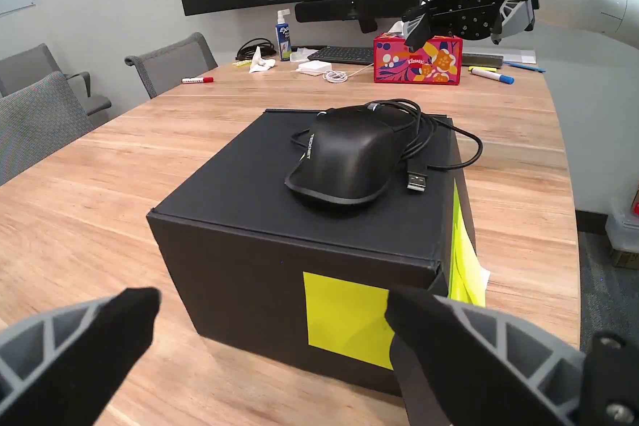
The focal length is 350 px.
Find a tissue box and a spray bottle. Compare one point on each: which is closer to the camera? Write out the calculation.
Tissue box: at (434, 62), depth ≈ 87.4 cm
Spray bottle: at (283, 35), depth ≈ 132.2 cm
Comparison: 87.4 < 132.2
Closer to the camera: tissue box
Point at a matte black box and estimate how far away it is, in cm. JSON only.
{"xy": [237, 239], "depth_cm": 23.5}
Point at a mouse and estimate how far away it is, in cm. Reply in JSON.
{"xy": [353, 145], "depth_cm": 23.3}
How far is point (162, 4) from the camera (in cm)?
174.1
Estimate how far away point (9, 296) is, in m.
0.433
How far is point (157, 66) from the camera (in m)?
1.247
